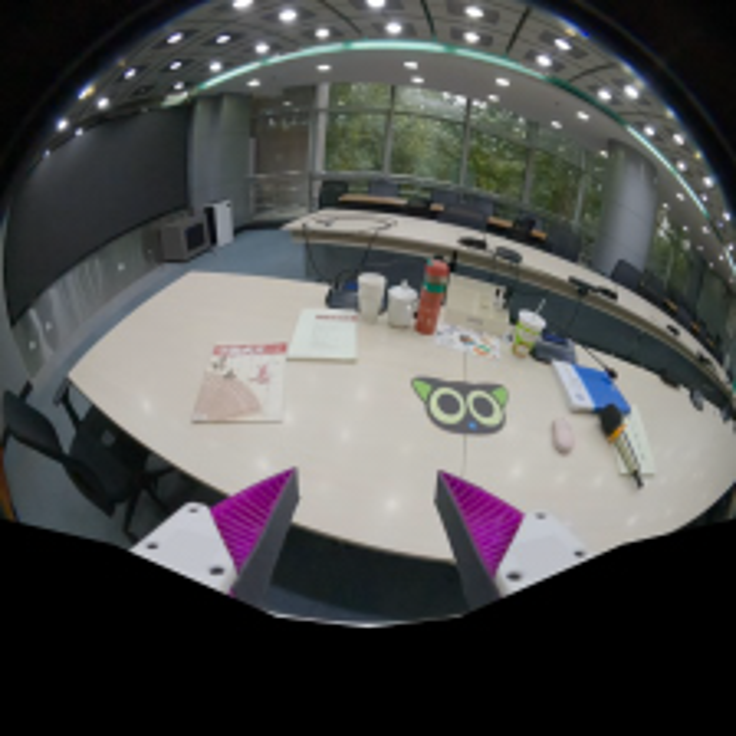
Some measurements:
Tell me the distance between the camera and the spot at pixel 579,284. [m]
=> 1.55
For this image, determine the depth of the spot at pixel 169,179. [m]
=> 2.61
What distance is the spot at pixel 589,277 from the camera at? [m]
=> 1.84
